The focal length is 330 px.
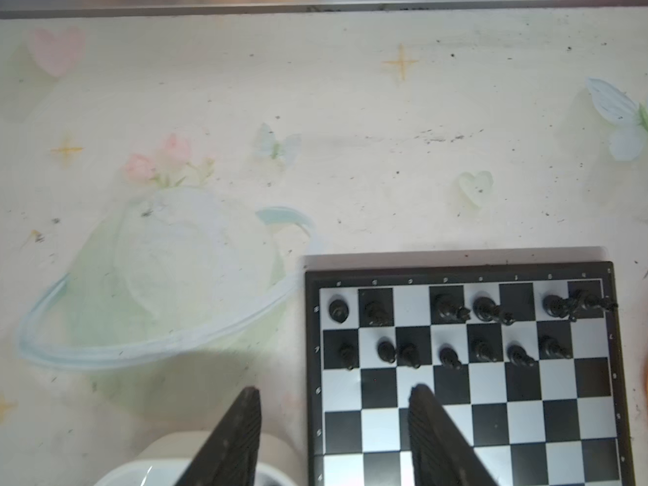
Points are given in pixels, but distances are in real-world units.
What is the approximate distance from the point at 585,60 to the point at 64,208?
0.53m

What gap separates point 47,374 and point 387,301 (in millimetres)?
305

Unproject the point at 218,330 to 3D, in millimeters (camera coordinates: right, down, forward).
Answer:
(-95, 73, 310)

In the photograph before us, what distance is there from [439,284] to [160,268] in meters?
0.25

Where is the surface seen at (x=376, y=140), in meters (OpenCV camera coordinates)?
(0.051, -0.095, 0.315)

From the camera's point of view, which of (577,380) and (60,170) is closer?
(577,380)

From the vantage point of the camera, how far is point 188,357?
309 millimetres

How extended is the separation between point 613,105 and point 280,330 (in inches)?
15.39

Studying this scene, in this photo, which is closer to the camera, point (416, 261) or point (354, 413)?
point (354, 413)

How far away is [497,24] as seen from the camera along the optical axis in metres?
0.32

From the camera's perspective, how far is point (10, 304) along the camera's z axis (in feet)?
1.03

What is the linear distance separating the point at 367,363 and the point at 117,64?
352mm

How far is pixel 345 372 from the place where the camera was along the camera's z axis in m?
0.29

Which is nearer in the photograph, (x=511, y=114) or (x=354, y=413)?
(x=354, y=413)

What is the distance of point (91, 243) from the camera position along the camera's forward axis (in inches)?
12.36

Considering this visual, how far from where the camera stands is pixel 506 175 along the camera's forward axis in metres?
0.31

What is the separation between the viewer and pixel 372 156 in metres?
0.32

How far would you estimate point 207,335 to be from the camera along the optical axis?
0.31m

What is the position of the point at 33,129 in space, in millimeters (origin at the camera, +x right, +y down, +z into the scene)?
(-274, -101, 318)

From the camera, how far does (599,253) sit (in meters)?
0.31

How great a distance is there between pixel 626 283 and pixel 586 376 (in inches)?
3.79
